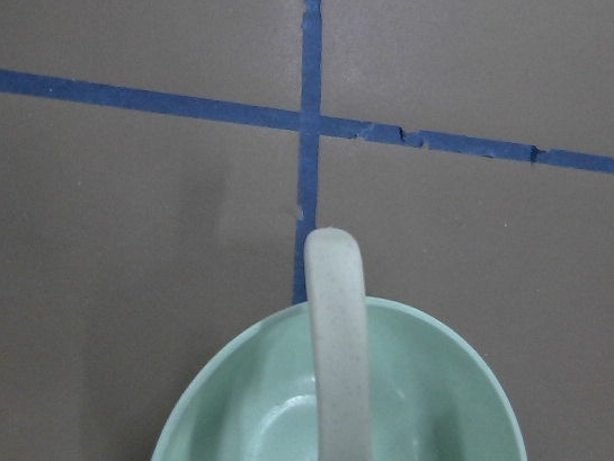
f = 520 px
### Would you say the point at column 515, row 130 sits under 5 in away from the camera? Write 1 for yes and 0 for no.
0

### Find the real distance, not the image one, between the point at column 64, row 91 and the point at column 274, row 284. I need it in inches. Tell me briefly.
About 4.8 in apart.

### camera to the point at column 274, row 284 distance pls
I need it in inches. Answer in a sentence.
The point at column 274, row 284 sits about 9.2 in away.

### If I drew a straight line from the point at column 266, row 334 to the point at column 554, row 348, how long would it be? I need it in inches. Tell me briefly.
Looks like 6.6 in.

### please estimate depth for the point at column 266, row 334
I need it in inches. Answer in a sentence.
That's 7.1 in.

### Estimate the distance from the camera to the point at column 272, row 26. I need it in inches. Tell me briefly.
9.9 in or so.

